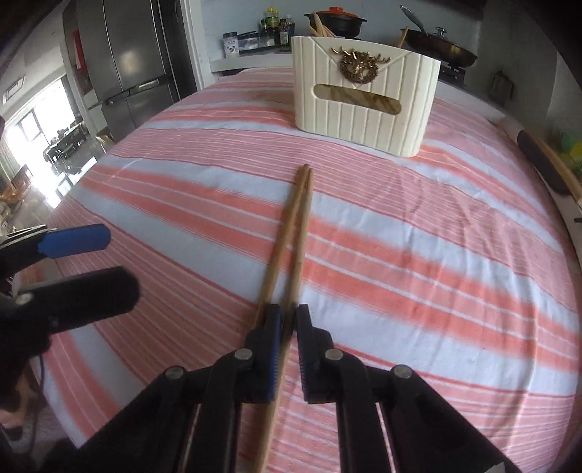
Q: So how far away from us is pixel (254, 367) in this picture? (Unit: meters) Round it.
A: 0.07 meters.
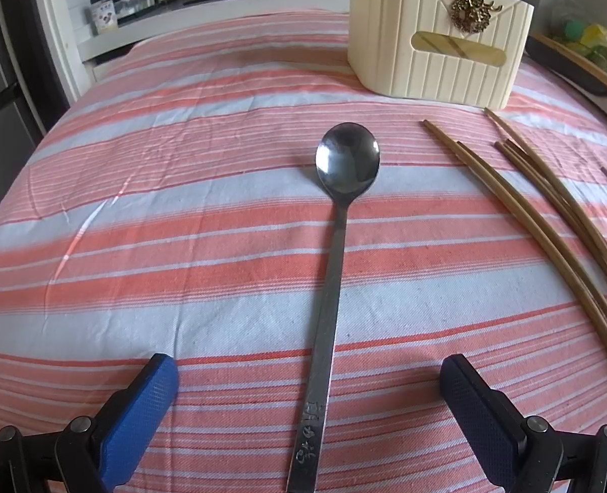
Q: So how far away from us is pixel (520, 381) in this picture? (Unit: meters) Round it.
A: 0.10 meters.
